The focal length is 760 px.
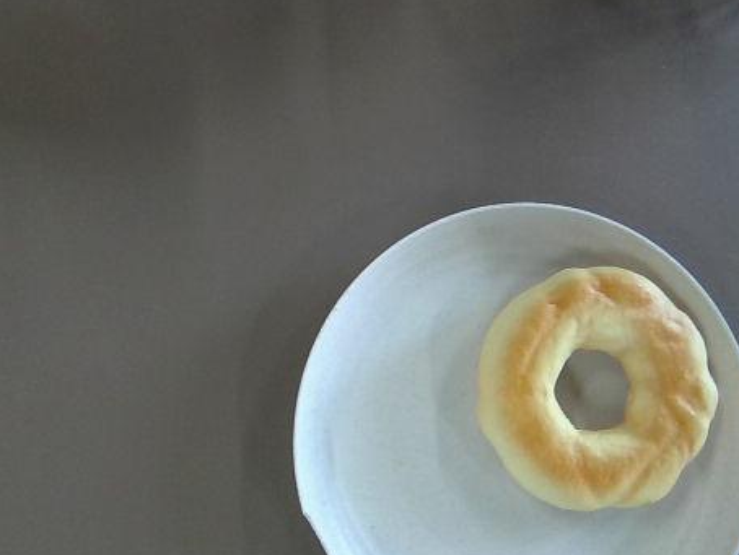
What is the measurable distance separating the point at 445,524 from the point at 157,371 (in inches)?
5.51

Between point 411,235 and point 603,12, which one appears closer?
point 411,235

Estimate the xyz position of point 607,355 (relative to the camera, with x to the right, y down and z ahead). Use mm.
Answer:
(106, 35, 338)

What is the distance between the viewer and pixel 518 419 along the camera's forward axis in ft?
1.013

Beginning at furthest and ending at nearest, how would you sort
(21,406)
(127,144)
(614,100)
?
(614,100) > (127,144) > (21,406)

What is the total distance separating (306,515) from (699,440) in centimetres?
16.5

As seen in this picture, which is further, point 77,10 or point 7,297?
point 77,10

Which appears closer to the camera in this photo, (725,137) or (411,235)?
(411,235)

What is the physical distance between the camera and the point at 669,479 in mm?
313

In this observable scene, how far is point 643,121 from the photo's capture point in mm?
371

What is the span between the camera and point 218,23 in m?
0.353

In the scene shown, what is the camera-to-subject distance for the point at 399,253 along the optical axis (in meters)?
0.325

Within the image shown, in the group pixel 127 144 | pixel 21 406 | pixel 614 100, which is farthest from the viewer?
pixel 614 100

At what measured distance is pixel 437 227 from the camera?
1.071ft

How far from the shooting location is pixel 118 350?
1.066ft

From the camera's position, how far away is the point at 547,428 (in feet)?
1.011

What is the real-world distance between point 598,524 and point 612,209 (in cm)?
14.5

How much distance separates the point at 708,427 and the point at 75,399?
0.878ft

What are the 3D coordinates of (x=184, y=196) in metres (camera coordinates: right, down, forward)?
(-0.083, -0.036, 0.339)

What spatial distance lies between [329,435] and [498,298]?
9.8 cm

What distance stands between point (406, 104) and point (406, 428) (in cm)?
15.0

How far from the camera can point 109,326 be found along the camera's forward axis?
326 mm

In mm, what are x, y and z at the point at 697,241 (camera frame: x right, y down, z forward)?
(158, -17, 365)
